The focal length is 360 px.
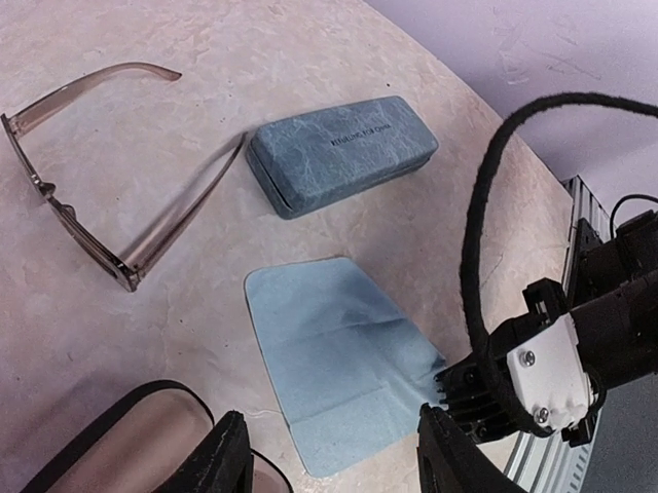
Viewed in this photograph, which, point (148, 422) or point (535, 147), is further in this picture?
point (535, 147)

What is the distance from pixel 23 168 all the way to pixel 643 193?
81.3 cm

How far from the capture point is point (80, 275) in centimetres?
18.0

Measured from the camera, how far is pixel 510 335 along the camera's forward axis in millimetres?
196

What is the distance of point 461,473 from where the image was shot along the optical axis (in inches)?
2.41

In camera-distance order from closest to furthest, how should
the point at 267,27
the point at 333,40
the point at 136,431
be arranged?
the point at 136,431
the point at 267,27
the point at 333,40

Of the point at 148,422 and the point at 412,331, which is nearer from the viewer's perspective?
the point at 148,422

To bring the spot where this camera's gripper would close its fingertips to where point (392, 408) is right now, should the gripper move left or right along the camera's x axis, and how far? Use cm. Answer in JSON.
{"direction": "right", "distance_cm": 4.1}

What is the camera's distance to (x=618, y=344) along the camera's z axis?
147 mm

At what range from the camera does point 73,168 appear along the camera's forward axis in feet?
0.659

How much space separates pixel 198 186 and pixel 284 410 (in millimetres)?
156

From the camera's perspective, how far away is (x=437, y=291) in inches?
11.10

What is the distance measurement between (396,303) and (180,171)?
0.181m

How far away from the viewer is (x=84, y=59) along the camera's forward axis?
236 millimetres

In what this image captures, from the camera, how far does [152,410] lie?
0.129 metres

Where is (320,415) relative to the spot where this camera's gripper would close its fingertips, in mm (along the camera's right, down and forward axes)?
(-7, 52, 112)

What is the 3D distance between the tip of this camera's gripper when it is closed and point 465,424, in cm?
6.7

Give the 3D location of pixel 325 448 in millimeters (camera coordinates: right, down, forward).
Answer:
(-3, 122, 198)

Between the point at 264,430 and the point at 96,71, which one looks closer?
the point at 264,430

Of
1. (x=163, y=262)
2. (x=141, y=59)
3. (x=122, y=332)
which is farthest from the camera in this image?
(x=141, y=59)

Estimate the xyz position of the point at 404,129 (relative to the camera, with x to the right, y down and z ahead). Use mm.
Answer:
(63, -100, 294)

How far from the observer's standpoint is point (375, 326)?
24.7 cm

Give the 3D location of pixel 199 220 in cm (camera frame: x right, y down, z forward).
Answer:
(-8.5, -1.8, 22.7)

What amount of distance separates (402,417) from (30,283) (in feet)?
0.832

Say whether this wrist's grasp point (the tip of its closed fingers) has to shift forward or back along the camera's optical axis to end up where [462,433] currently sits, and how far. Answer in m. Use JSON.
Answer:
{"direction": "back", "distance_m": 0.019}

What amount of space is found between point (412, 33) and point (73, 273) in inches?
23.48

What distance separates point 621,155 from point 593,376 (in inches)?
20.16
